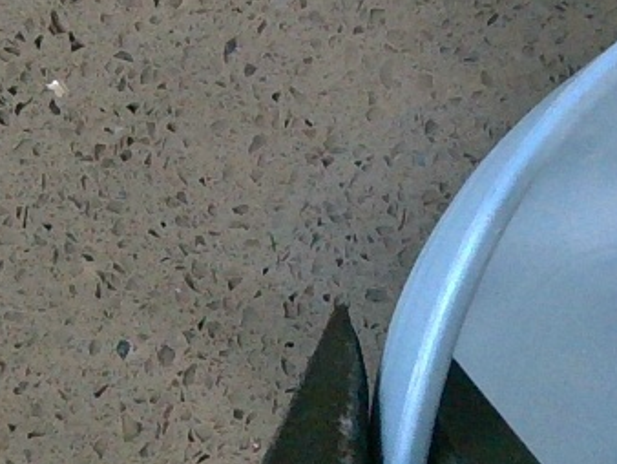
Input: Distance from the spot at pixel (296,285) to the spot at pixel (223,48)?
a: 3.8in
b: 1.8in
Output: b
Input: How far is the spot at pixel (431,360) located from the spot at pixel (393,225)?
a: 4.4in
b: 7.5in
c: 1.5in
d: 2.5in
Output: d
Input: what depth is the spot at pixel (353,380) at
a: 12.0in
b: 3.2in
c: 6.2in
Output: b
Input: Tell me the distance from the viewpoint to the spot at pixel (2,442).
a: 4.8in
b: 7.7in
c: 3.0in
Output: a
